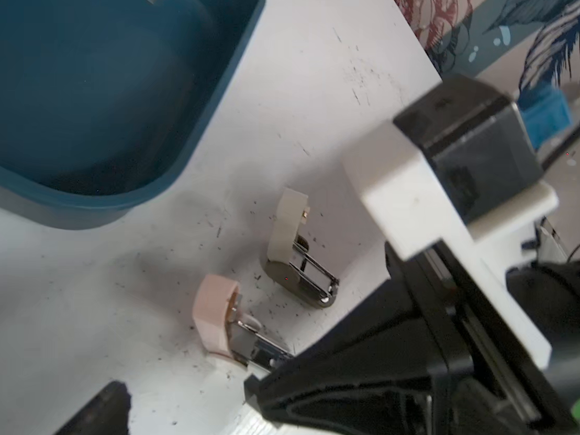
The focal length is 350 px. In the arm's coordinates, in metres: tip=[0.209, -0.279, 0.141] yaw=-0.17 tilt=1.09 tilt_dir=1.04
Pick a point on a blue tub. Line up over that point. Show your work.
Blue tub: pixel (4, 66)
Going straight down, the gripper lands at: (147, 406)
Offset right in the picture ≈ -0.114 m
Offset up in the picture ≈ 0.161 m
Picture right, in the arm's axes = (cos(yaw), sin(yaw)) = (cos(-0.17), sin(-0.17)) = (0.986, -0.169)
Picture up, in the arm's axes = (-sin(yaw), cos(yaw)) = (0.169, 0.986)
Move = offset right × picture right + offset up × picture up = -0.114 × (0.986, -0.169) + 0.161 × (0.169, 0.986) = (-0.085, 0.178) m
Goal = tip + move = (0.209, -0.279) + (-0.085, 0.178) = (0.124, -0.101) m
Length of the move = √((-0.085)² + 0.178²) = 0.197 m
Lined up before the move (within 0.02 m)? 0.197 ≥ 0.02, so no
